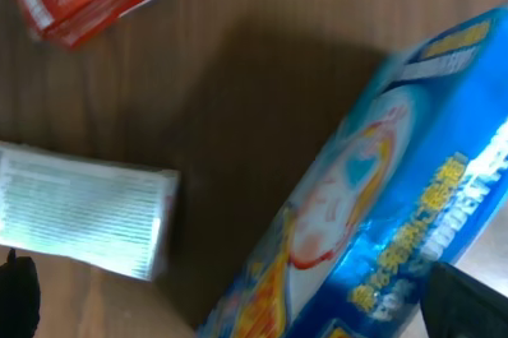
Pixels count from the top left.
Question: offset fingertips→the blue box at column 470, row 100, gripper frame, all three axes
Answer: 2.1 inches right / 1.7 inches up / 0.6 inches forward

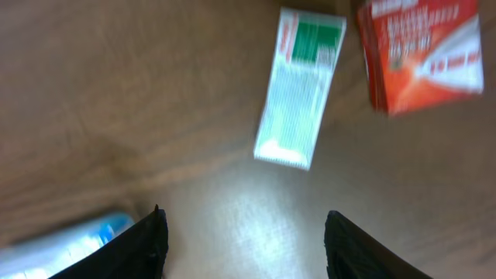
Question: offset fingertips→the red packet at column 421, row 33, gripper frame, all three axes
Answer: 4.9 inches right / 2.6 inches up / 4.7 inches forward

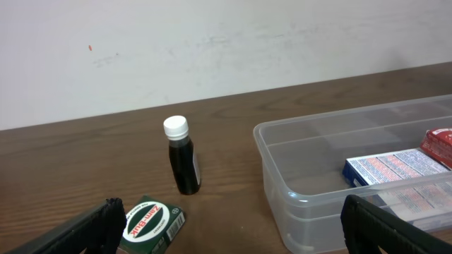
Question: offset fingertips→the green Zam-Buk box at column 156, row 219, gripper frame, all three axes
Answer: 3.4 inches left / 6.0 inches down / 5.1 inches forward

